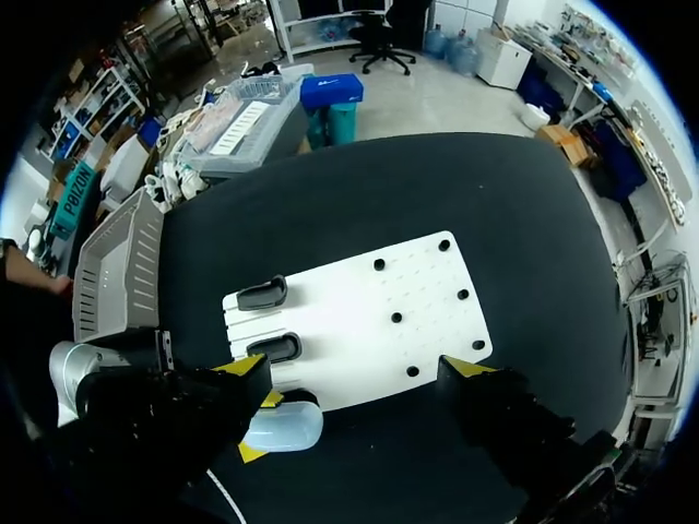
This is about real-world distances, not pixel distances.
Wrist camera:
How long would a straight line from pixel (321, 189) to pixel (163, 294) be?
About 0.305 metres.
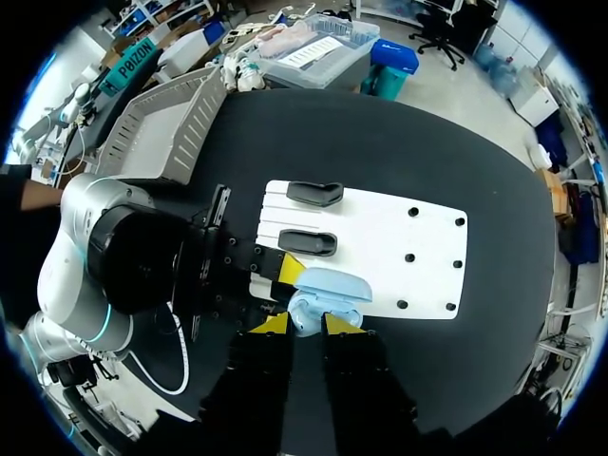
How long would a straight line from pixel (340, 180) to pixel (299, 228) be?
About 0.086 metres.
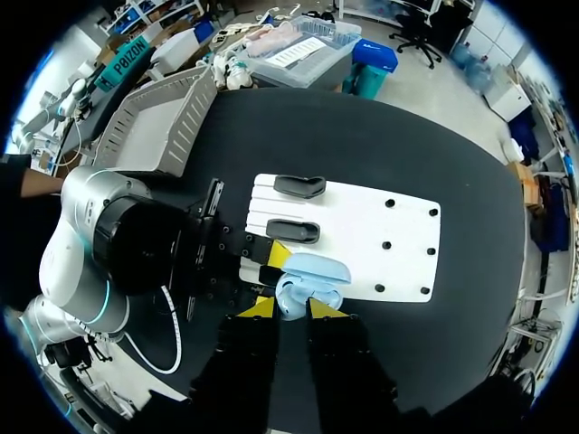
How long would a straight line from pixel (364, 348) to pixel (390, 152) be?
About 0.296 metres.
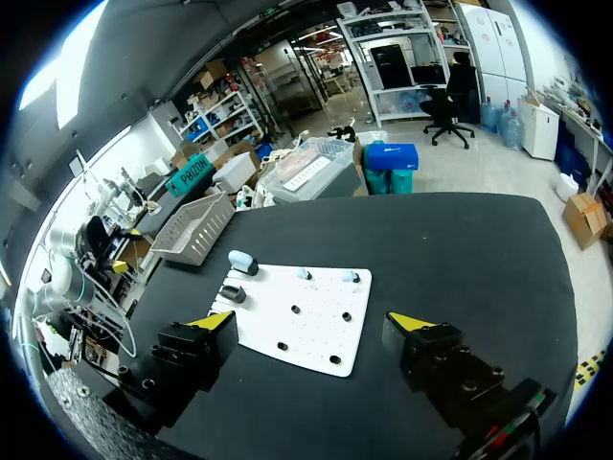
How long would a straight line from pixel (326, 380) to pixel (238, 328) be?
About 0.175 metres.
